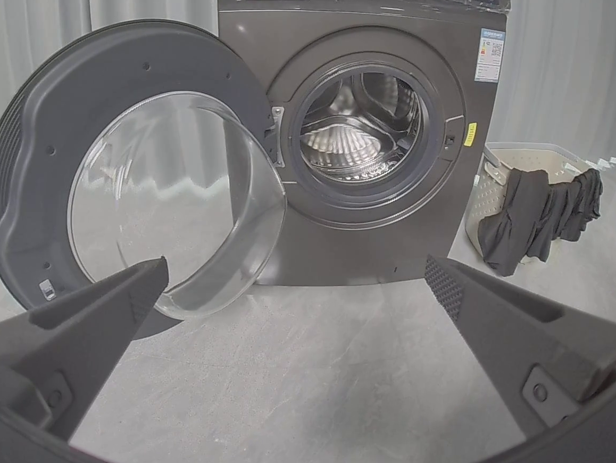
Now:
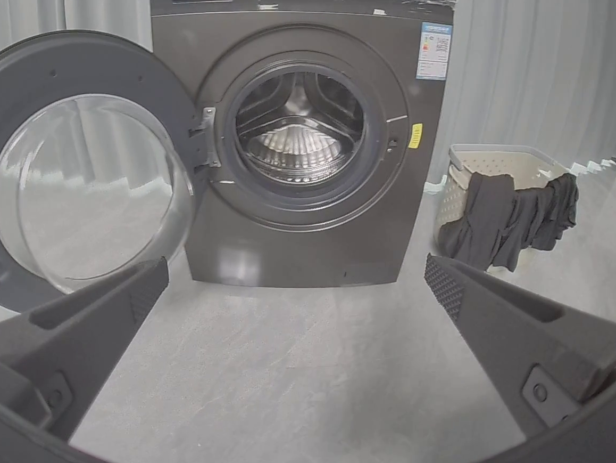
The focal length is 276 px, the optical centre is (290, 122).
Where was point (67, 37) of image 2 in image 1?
[156, 26]
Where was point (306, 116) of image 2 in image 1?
[349, 116]
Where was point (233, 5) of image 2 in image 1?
[310, 4]
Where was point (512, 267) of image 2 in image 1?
[543, 257]
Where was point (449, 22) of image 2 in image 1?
[503, 29]
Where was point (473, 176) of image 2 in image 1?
[511, 171]
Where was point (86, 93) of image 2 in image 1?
[178, 90]
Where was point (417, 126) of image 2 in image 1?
[472, 125]
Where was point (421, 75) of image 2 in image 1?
[478, 77]
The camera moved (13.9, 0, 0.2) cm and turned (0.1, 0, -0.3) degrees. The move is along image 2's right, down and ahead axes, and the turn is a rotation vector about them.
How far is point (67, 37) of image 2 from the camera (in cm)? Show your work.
Same point in image 1: (156, 26)
Lens distortion: too large to triangulate
Depth by eye ≈ 28.9 cm
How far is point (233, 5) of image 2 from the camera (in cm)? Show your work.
Same point in image 1: (310, 4)
Lens distortion: too large to triangulate
Depth by eye ≈ 47.1 cm
